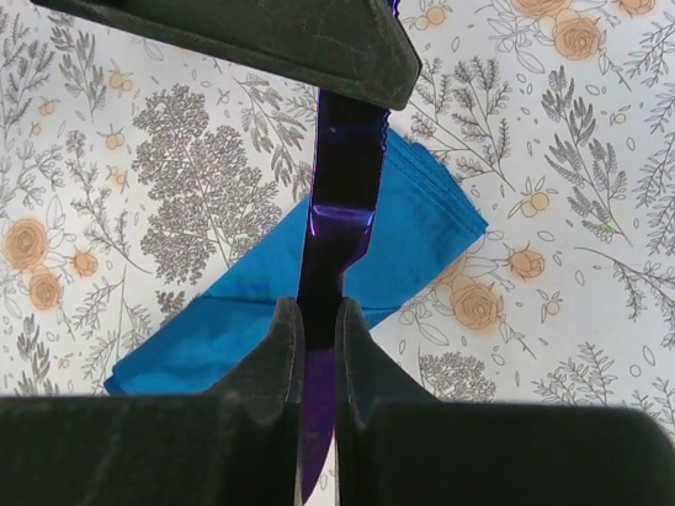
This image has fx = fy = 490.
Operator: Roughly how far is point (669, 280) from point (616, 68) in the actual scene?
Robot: 0.129 metres
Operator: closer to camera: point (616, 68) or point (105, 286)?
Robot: point (616, 68)
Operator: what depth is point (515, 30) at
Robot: 0.305 metres
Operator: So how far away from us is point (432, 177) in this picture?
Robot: 0.291 metres
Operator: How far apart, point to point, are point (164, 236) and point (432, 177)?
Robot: 0.189 metres
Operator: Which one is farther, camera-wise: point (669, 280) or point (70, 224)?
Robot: point (70, 224)
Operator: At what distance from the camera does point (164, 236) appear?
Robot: 0.340 metres
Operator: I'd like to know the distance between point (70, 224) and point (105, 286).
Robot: 0.056 metres
